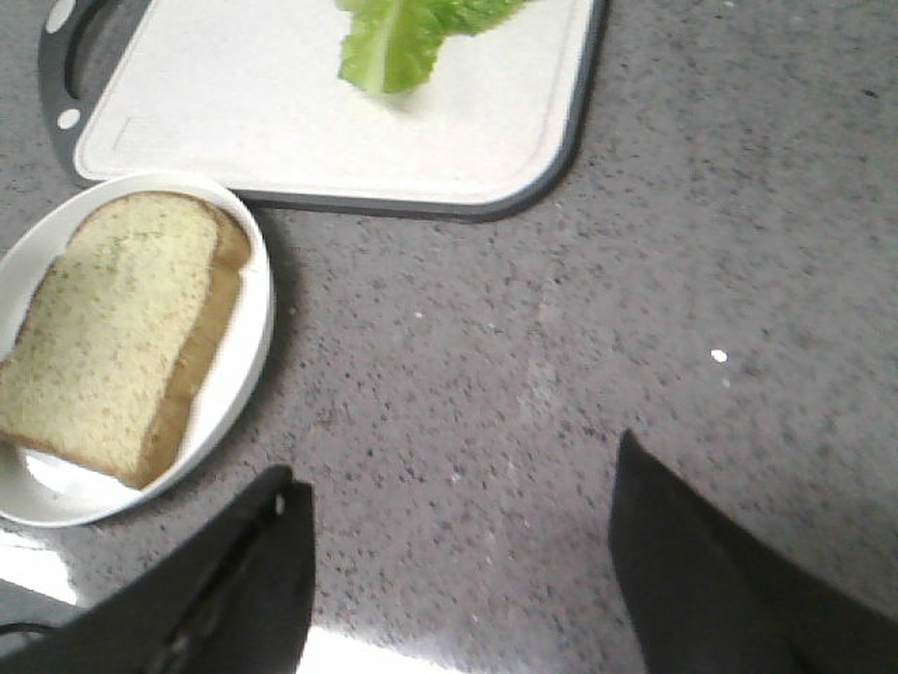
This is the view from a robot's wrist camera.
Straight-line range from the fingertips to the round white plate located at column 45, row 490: 28.8cm.
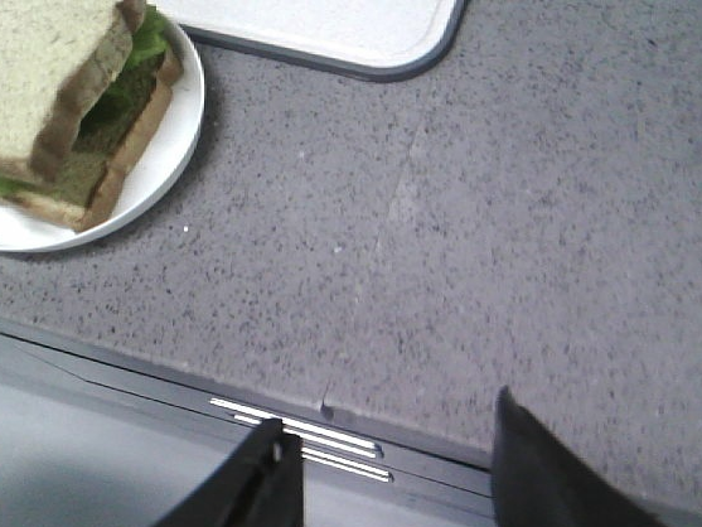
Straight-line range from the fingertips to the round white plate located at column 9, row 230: 32.7cm.
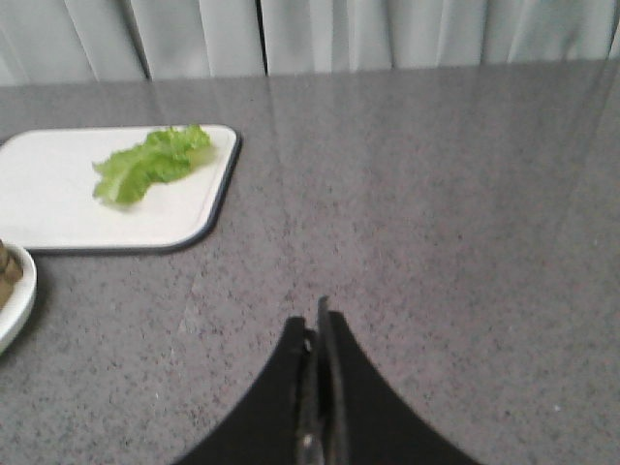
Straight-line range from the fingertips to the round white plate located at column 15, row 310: 36.2cm.
